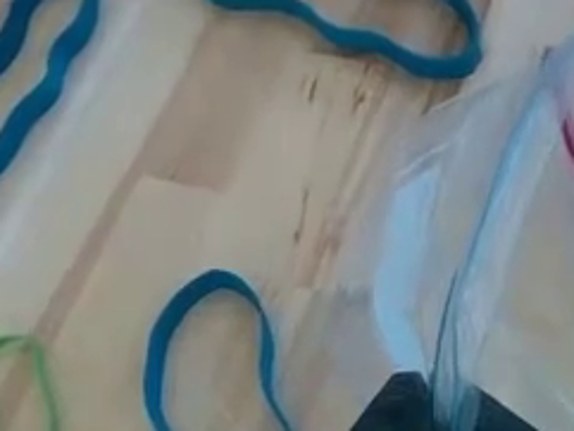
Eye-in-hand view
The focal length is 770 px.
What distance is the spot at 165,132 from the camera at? 36.2 cm
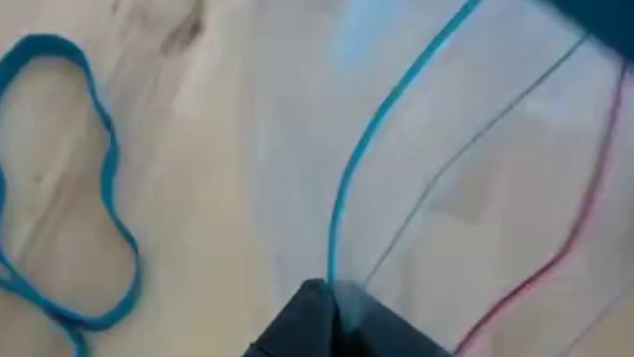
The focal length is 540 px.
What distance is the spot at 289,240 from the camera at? 25.6 cm
